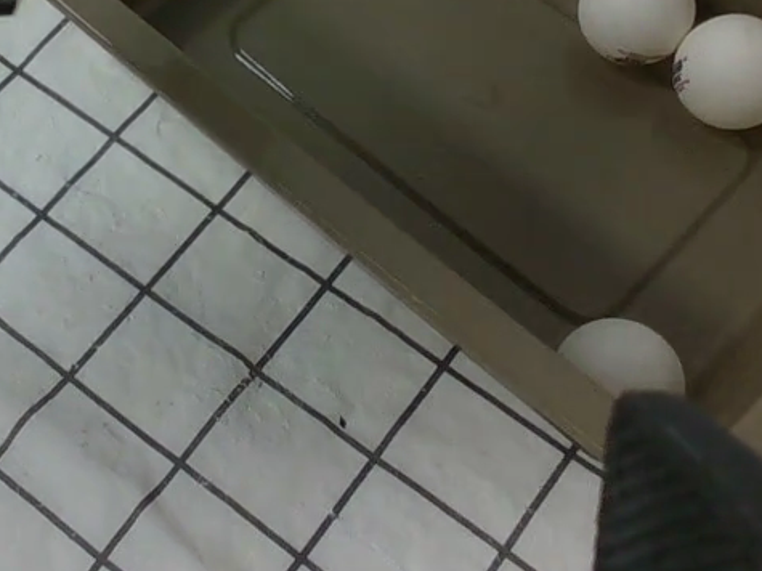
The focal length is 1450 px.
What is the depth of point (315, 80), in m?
0.537
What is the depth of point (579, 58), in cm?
54.1
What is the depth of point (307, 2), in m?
0.556
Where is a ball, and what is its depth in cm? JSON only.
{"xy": [735, 58], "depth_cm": 49.5}
